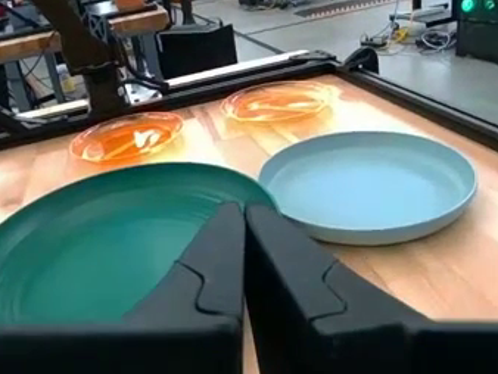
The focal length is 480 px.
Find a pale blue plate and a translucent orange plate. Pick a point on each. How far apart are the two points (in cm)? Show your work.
Pale blue plate: at (376, 187), depth ≈ 44.1 cm
Translucent orange plate: at (124, 139), depth ≈ 65.4 cm
Difference in the image plane ≈ 26.7 cm
Depth difference = 65.4 − 44.1 = 21.3 cm
Straight-line distance = √(difference in the image plane² + depth difference²) = √(26.7² + 21.3²) = 34.2 cm
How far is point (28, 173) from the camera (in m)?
0.626
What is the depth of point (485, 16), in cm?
331.6
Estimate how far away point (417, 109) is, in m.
0.574
